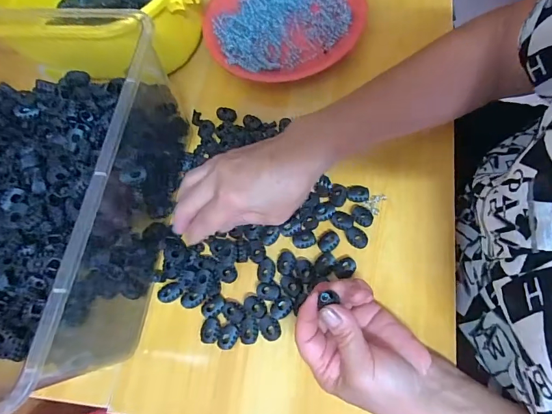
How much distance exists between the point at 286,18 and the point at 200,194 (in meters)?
0.275

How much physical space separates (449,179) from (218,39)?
1.035 ft

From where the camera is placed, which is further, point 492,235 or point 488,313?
point 488,313

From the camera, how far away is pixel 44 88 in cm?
42.1

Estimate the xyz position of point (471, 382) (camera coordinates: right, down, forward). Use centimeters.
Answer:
(15.4, 13.7, 28.6)

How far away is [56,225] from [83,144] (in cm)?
7.6

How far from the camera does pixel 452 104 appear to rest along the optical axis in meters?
0.316

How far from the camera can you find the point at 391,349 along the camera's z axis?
0.292 meters

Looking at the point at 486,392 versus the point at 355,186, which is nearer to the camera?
the point at 486,392

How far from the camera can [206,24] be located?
46.8 centimetres

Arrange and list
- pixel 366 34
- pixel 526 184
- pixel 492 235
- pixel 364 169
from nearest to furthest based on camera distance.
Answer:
1. pixel 526 184
2. pixel 492 235
3. pixel 364 169
4. pixel 366 34

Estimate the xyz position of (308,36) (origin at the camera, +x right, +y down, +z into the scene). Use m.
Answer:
(0.042, -0.211, 0.459)

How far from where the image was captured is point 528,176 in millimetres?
229

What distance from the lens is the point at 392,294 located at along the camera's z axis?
34.7 cm

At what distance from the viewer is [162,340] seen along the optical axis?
426mm

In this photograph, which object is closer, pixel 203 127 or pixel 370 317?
pixel 370 317

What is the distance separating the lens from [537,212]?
0.220 m

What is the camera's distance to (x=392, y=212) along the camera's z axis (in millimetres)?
368

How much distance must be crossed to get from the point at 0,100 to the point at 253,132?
26.9cm

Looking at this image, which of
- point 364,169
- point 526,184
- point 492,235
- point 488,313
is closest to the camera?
point 526,184

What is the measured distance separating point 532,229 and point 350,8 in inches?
13.60

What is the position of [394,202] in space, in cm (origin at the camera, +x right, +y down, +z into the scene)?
(12.1, -0.5, 36.9)

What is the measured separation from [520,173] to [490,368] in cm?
18.1
